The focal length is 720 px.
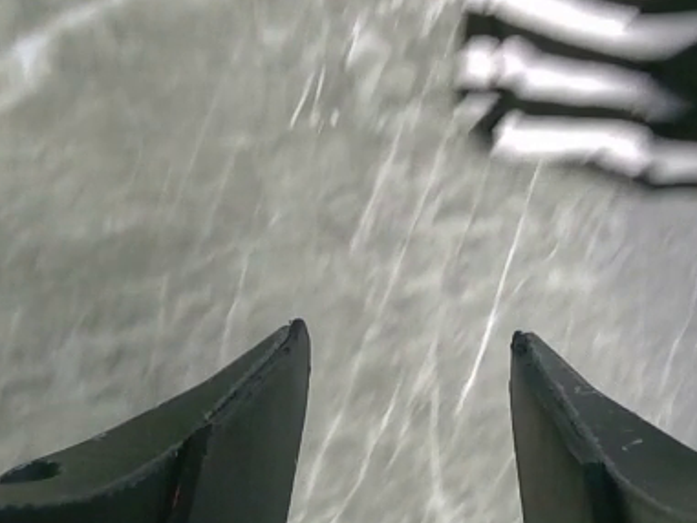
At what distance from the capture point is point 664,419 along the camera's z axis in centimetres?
53.4

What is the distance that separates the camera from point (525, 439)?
0.403 ft

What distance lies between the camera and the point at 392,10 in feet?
1.077

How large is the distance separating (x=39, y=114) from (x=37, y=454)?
0.116 m

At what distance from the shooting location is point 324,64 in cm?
31.0

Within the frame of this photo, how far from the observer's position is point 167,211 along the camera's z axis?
0.277 metres

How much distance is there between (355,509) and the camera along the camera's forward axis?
1.149 feet

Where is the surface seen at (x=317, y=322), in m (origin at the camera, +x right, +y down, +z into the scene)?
(-0.013, 0.027, 0.324)

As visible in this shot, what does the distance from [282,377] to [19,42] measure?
17.3 cm

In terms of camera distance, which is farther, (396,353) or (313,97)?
(396,353)

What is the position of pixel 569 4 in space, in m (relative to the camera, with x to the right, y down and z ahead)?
(0.126, -0.146, 0.393)

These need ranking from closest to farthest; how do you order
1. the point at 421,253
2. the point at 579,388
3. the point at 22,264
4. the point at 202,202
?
the point at 579,388 < the point at 22,264 < the point at 202,202 < the point at 421,253

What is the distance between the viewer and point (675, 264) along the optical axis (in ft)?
1.696

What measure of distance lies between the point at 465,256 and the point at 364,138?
9.1 cm

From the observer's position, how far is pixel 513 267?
0.402 m

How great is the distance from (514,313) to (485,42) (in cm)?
15.1

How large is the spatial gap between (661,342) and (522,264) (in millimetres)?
185

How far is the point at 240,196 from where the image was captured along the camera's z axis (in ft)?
0.964

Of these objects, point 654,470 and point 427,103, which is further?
point 427,103

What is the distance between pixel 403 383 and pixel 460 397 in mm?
45

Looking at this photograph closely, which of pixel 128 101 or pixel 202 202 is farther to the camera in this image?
pixel 202 202

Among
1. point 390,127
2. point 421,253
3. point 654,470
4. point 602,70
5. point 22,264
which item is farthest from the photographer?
point 602,70

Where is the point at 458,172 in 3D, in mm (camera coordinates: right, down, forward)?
(57, -46, 366)
